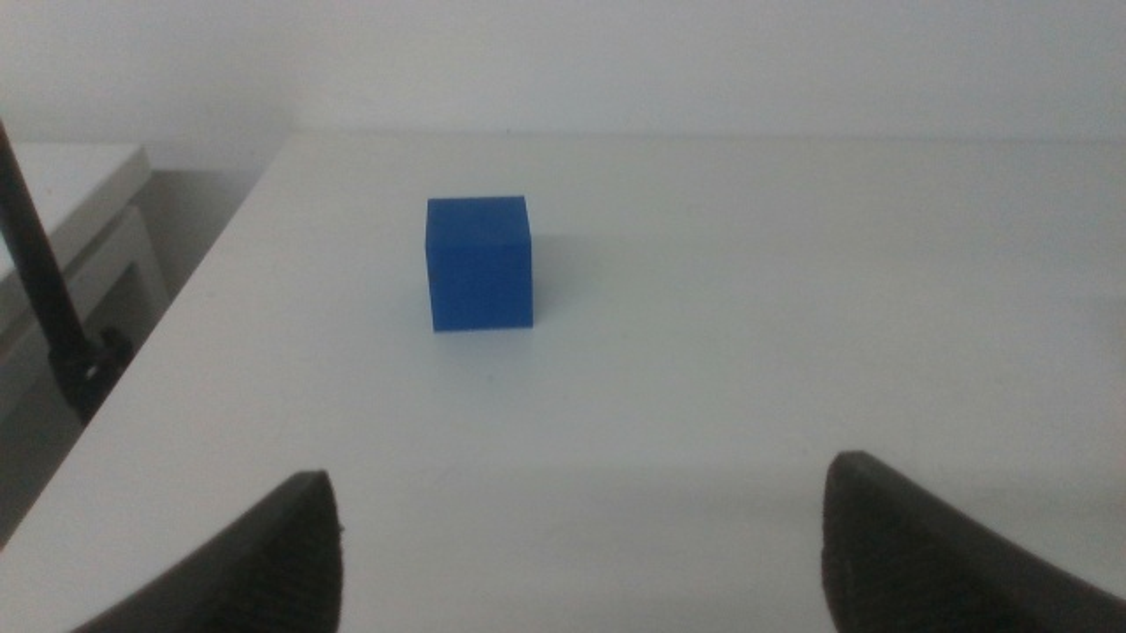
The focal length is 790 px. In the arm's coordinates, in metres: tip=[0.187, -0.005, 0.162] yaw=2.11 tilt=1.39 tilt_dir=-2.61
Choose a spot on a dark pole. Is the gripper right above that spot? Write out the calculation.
Dark pole: at (43, 264)
Where the gripper would land: below the image
Gap right in the image ~ -0.279 m
Gap up in the image ~ 0.300 m
Image right, in the arm's axes = (cos(yaw), sin(yaw)) = (cos(2.11), sin(2.11)) = (-0.513, 0.858)
Image up, in the arm's axes = (-sin(yaw), cos(yaw)) = (-0.858, -0.513)
Move = gap right * image right + gap up * image up = -0.279 * (-0.513, 0.858) + 0.300 * (-0.858, -0.513) = (-0.114, -0.393) m
New position = tip + move = (0.187, -0.005) + (-0.114, -0.393) = (0.073, -0.398) m
Length of the move = sqrt((-0.114)**2 + (-0.393)**2) = 0.409 m
Lined up (within 0.02 m)? 0.409 >= 0.02, so no
